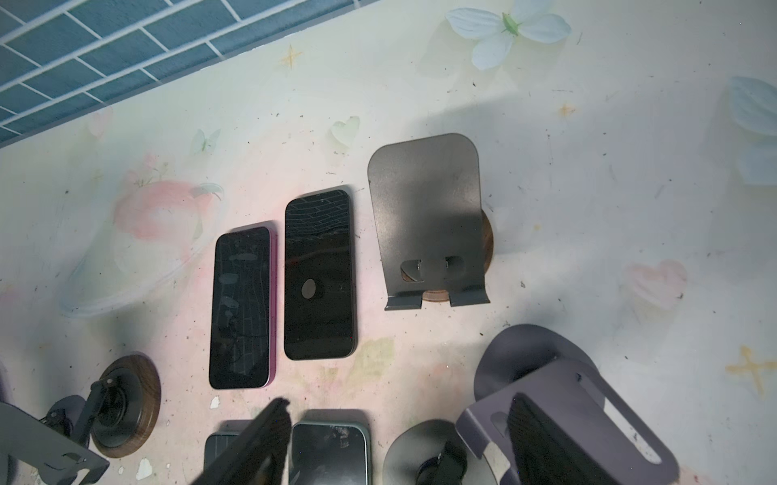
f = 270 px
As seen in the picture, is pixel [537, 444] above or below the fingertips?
below
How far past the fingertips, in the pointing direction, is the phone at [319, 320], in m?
0.138
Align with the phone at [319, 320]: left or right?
left
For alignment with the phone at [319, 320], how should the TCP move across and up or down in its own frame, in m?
left by 0.067, down by 0.077
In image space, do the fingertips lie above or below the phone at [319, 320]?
below
